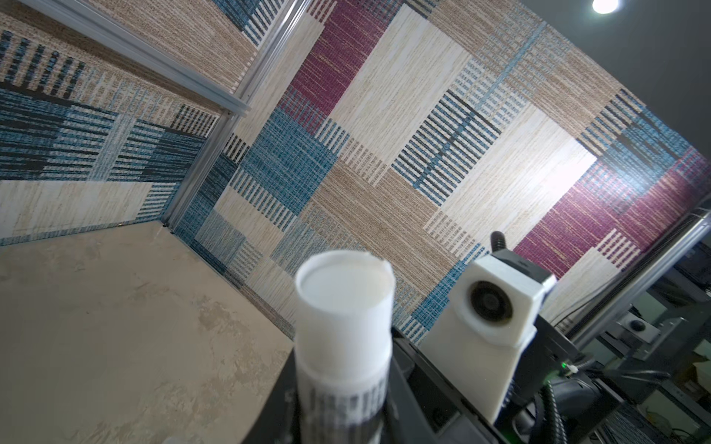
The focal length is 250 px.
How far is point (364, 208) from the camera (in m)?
0.661
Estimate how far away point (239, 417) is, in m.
0.436
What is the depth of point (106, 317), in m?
0.421
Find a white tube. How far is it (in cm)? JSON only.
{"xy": [344, 346], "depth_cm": 5.5}
